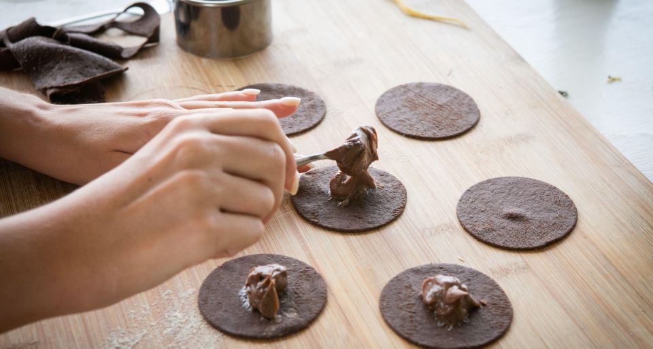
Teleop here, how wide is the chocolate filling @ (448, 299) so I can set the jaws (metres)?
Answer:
0.035 m
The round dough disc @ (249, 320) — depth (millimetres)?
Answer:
641 mm
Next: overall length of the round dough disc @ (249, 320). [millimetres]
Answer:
80 mm
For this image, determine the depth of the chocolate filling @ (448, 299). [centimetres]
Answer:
63.4 cm
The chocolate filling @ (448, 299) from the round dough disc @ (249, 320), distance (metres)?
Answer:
0.121 m
